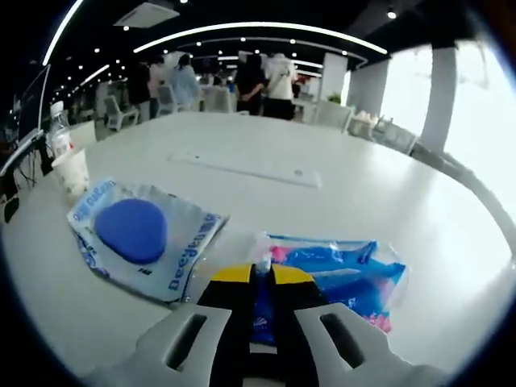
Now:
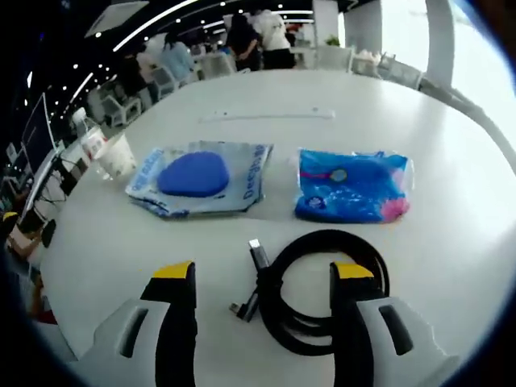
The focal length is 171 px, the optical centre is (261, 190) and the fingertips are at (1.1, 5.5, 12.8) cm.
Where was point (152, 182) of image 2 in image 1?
[92, 218]
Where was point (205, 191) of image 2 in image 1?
[132, 256]
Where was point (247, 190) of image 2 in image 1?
[174, 279]
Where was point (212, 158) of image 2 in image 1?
[154, 215]
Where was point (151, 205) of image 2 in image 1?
[82, 246]
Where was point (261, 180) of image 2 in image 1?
[192, 271]
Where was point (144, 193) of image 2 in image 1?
[81, 228]
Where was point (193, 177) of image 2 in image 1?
[126, 232]
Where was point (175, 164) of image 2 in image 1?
[117, 206]
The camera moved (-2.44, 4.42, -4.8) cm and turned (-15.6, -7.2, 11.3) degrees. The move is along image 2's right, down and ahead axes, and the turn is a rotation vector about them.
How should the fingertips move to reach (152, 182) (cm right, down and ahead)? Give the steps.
Match in image 1: (92, 218)
Lens distortion: too large to triangulate
Depth by eye ≈ 21.4 cm
Right of the camera ≈ -15.9 cm
Down from the camera ≈ -1.1 cm
From the fingertips = (right, down, depth) - fingertips = (-15.9, -1.1, 21.4) - (1.1, 5.5, 12.8) = (-17.0, -6.6, 8.6) cm
Is that point where the fingertips would close? no
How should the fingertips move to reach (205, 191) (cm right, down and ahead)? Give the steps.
Match in image 1: (132, 256)
Lens distortion: too large to triangulate
Depth by eye ≈ 18.6 cm
Right of the camera ≈ -6.3 cm
Down from the camera ≈ 0.1 cm
From the fingertips = (right, down, depth) - fingertips = (-6.3, 0.1, 18.6) - (1.1, 5.5, 12.8) = (-7.4, -5.4, 5.8) cm
Is that point where the fingertips would close? no
